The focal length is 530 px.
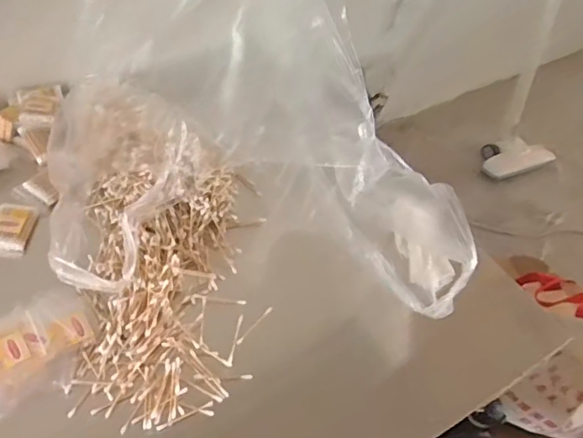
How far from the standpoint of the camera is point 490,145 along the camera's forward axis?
1.60 metres

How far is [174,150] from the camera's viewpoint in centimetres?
69.1

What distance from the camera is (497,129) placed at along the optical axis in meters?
1.58

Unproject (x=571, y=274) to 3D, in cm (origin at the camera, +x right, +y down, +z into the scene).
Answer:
(66.6, 13.7, 140.7)

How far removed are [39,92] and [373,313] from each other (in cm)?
63.4

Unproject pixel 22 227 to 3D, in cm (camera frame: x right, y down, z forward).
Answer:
(-37.6, 1.1, 69.1)

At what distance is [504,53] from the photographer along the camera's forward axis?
1.47 m

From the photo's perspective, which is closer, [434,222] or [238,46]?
[434,222]

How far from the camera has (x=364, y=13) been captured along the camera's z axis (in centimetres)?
139.9

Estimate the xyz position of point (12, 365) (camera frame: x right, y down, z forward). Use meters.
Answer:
(-0.320, 0.168, 0.562)

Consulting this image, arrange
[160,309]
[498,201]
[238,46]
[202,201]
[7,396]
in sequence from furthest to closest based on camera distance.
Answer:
1. [498,201]
2. [238,46]
3. [202,201]
4. [160,309]
5. [7,396]

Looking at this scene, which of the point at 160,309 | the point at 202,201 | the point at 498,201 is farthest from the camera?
the point at 498,201

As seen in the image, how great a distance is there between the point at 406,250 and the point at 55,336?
0.49m

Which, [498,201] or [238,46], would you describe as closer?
[238,46]

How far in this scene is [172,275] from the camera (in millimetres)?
669

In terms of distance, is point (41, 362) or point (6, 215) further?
point (6, 215)

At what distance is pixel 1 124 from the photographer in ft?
2.54

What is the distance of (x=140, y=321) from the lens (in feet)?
2.08

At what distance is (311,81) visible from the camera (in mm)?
878

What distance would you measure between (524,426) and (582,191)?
2.536 feet

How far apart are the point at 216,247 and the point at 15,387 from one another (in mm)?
314

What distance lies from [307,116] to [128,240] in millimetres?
376

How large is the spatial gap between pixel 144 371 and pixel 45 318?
138 mm
